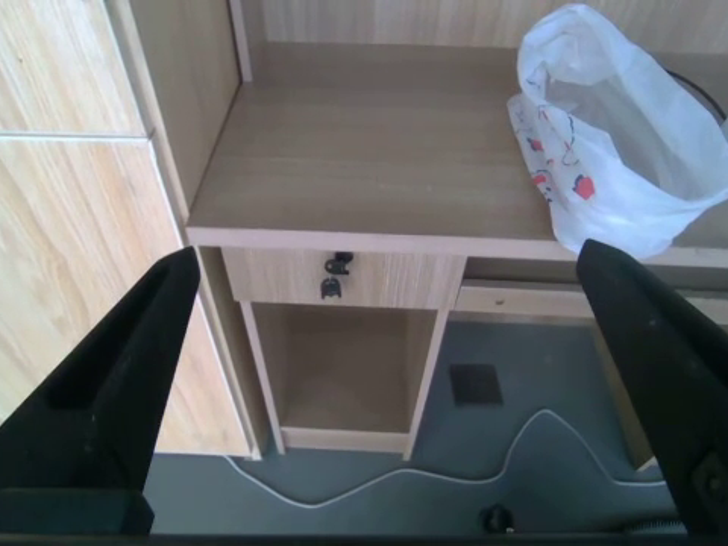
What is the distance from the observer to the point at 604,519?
95.7cm

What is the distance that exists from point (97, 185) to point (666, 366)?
49.3cm

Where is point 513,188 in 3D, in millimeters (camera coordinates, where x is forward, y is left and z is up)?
(577, -169, 95)

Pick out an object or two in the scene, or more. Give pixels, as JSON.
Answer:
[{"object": "bag", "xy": [621, 129]}]

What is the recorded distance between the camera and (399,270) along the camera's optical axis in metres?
0.57

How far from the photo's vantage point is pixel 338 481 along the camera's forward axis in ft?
3.17

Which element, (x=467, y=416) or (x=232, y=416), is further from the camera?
(x=467, y=416)

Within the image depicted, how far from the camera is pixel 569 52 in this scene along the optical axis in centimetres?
61.3

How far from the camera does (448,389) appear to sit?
110.0 centimetres

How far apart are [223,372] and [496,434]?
61.4 cm

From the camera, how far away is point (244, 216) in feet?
1.72

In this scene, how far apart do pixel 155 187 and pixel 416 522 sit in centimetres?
77.9

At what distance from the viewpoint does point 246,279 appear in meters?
0.58

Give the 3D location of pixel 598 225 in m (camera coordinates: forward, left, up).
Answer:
(0.475, -0.217, 0.044)

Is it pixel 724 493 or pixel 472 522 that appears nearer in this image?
pixel 724 493

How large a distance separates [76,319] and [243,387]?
0.898ft

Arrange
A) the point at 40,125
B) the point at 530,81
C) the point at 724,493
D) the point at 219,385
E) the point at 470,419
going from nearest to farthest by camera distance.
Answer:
the point at 724,493 → the point at 40,125 → the point at 530,81 → the point at 219,385 → the point at 470,419

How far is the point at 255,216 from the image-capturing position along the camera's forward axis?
0.52m
